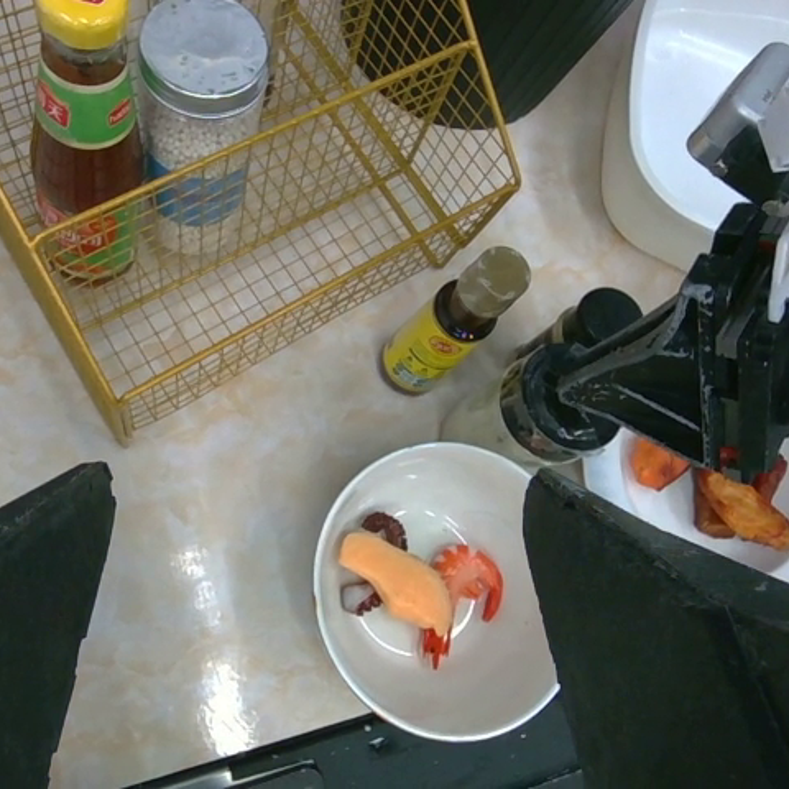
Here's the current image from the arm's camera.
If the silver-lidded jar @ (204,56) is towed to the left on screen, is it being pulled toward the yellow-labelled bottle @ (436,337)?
No.
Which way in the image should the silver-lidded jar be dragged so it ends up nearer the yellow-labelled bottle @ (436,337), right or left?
Right.
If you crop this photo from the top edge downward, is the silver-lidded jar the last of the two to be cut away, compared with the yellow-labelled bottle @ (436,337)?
No.
